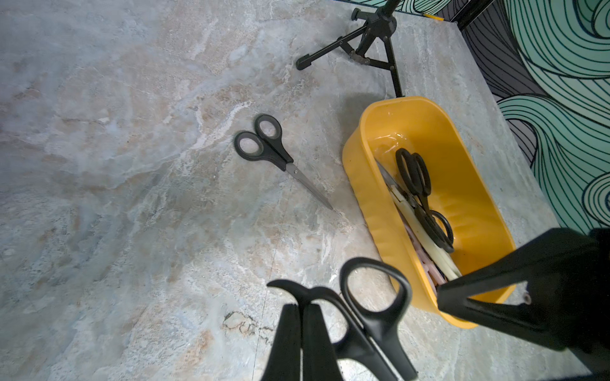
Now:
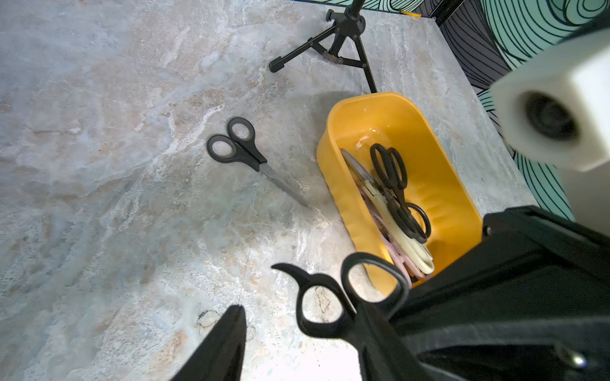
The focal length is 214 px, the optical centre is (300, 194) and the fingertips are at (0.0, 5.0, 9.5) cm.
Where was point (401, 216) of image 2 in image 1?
[430, 224]
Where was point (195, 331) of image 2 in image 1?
[221, 333]
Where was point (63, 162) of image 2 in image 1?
[92, 152]
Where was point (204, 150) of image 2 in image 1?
[231, 147]
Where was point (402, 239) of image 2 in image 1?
[431, 247]
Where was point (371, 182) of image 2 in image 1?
[396, 187]
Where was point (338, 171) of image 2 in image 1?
[369, 175]
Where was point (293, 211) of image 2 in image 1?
[318, 213]
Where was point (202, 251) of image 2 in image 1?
[229, 250]
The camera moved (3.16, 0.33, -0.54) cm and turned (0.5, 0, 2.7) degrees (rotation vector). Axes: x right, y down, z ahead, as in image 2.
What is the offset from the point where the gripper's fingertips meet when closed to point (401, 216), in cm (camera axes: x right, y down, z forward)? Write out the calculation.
Same point in image 1: (430, 224)
Lens distortion: small
Without the rotation = (430, 224) rotated by (-0.5, 0, -2.7) degrees = (431, 220)
Shift in x = 431 - 401 = 30 px
Pixels from centre = 431 - 300 = 131 px
Depth = (focal length * move right - pixels from centre * move ahead) / shift = (214 * 3.16 - 131 * (-0.54)) / 30 = (676.24 - (-70.74)) / 30 = 746.98 / 30 = 24.9 cm
Right of the camera ~ 11.8 cm
Down from the camera ~ 2.4 cm
From the fingertips = (right, down, depth) - fingertips = (11.8, 2.4, 24.9) - (0.0, 5.0, 9.5) = (11.8, -2.6, 15.4) cm
Between the fingers? no
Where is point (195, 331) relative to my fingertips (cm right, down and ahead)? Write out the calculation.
Same point in image 1: (221, 333)
Lens distortion: small
Without the rotation = (221, 333) rotated by (-0.5, 0, -2.7) degrees = (227, 339)
Shift in x = 227 - 195 = 32 px
Pixels from centre = 227 - 300 = -73 px
Depth = (focal length * move right - pixels from centre * move ahead) / shift = (214 * 3.16 - (-73) * (-0.54)) / 32 = (676.24 - 39.42) / 32 = 636.82 / 32 = 19.9 cm
Right of the camera ~ -9.8 cm
Down from the camera ~ 12.0 cm
From the fingertips = (right, down, depth) - fingertips = (-9.8, 12.0, 19.9) - (0.0, 5.0, 9.5) = (-9.8, 7.0, 10.4) cm
Between the fingers? no
